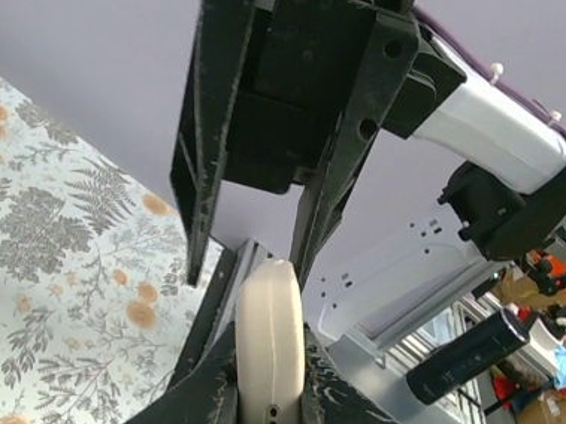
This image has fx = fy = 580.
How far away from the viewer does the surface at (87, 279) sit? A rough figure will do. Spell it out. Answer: Six hundred sixty-five millimetres
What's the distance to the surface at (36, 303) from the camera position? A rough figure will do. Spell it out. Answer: Five hundred ninety-three millimetres
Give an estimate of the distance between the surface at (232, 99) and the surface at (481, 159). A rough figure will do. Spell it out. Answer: Two hundred ninety-five millimetres
